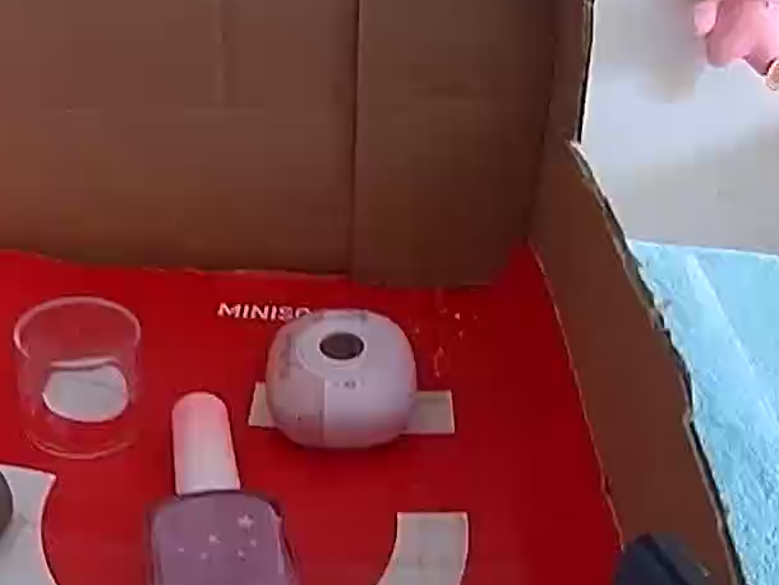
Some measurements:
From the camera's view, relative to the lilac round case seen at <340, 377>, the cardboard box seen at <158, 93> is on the left.
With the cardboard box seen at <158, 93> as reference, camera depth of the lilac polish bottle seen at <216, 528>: closer.
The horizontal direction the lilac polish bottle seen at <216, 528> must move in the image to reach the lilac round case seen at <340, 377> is right.
